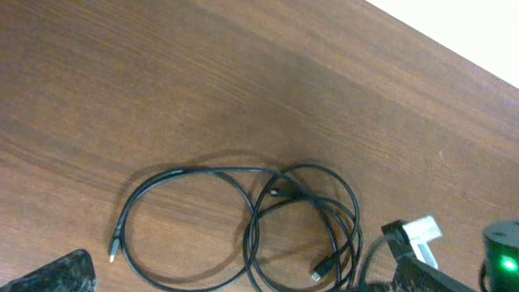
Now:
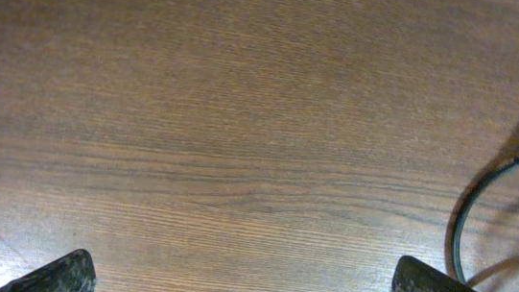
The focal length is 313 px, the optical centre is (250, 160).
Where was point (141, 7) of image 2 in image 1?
[230, 134]
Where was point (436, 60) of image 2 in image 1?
[359, 186]
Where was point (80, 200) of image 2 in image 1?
[175, 227]
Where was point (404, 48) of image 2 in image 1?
[346, 178]
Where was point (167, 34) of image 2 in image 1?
[239, 149]
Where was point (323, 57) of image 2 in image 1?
[310, 175]
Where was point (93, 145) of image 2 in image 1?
[190, 198]
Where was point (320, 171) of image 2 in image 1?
[302, 232]
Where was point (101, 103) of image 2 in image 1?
[199, 176]
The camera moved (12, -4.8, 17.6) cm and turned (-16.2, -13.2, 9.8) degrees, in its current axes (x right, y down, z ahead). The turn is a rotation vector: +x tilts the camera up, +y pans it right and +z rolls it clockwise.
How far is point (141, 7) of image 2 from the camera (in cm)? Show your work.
Match in image 1: (230, 134)
Lens distortion: small
Without the rotation = (230, 134) rotated by (16.2, 13.2, -9.8) degrees = (291, 37)
Shift in x = 291 - 141 = 150 px
Pixels from centre = 291 - 250 = 41 px
Depth = (focal length · move right - pixels from centre · move ahead) / shift = (313 · 12 - 41 · 17.6) / 150 = (3756 - 721.6) / 150 = 3034.4 / 150 = 20.2 cm
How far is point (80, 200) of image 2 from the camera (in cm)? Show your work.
Match in image 1: (175, 227)
Lens distortion: small
Without the rotation = (175, 227) rotated by (16.2, 13.2, -9.8) degrees = (254, 142)
Shift in x = 254 - 80 = 174 px
Pixels from centre = 254 - 250 = 4 px
Depth = (focal length · move right - pixels from centre · move ahead) / shift = (313 · 12 - 4 · 17.6) / 174 = (3756 - 70.4) / 174 = 3685.6 / 174 = 21.2 cm
